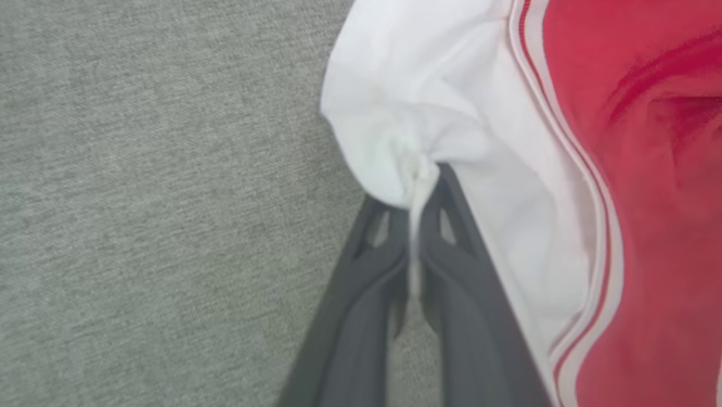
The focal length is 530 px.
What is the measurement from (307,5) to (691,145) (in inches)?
5.67

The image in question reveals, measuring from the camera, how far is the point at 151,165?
0.542 ft

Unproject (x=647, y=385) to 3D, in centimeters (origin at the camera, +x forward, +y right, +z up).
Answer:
(16.4, 9.1, -5.8)

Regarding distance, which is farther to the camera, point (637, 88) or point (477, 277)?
point (637, 88)

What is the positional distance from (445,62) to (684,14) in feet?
0.336

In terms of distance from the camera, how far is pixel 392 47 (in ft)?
0.507

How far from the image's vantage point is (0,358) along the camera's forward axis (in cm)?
15.6

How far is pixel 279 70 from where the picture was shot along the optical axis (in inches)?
6.83

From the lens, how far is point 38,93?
0.164 meters

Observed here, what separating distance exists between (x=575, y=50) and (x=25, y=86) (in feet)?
0.567

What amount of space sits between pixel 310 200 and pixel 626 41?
0.404 ft

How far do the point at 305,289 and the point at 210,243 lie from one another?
3.1 cm

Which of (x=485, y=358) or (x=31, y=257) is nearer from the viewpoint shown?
(x=485, y=358)

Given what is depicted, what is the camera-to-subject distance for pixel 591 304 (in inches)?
6.23

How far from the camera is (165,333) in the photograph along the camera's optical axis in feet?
0.532

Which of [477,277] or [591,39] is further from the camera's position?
[591,39]

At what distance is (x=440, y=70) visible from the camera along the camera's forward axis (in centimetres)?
15.6

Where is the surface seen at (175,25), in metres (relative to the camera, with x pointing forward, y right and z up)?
(0.171, -0.058, 0.057)

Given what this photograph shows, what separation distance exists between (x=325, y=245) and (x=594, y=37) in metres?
0.117

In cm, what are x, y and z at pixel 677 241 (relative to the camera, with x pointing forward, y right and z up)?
(17.0, 10.7, -1.4)

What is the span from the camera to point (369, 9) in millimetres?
156
